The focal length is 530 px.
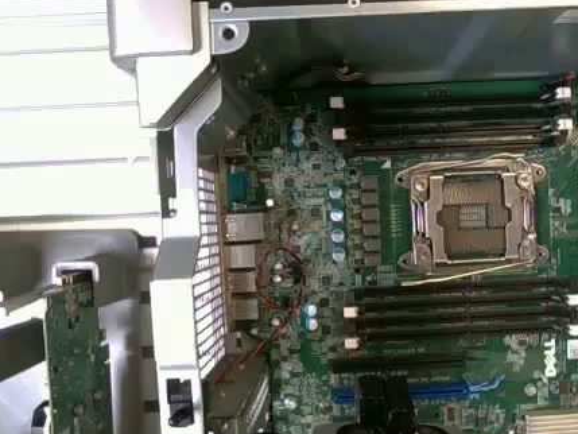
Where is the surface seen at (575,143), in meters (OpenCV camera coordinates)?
(0.193, -0.050, 0.340)

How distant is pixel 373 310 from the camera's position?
1.143ft

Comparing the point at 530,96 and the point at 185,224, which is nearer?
the point at 185,224

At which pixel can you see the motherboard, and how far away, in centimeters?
(317, 220), 35.7 centimeters

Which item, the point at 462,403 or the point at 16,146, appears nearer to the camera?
the point at 462,403

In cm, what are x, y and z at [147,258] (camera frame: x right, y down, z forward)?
(-9.9, 2.9, 38.6)

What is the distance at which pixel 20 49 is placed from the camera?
1.309ft

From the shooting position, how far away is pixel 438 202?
13.44 inches

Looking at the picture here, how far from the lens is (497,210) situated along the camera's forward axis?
34.3 cm

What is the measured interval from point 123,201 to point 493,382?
284mm

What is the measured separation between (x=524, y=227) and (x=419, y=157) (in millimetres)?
84

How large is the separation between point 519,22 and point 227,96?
0.445 feet

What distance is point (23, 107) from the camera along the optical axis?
398 millimetres

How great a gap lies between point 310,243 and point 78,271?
149 millimetres

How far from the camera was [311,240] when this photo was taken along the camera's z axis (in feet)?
1.171

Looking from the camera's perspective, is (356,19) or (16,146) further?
(16,146)

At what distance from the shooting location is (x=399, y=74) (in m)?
0.329

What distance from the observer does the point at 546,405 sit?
0.340m

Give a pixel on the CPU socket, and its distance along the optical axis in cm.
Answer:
[473, 217], 34.5 cm
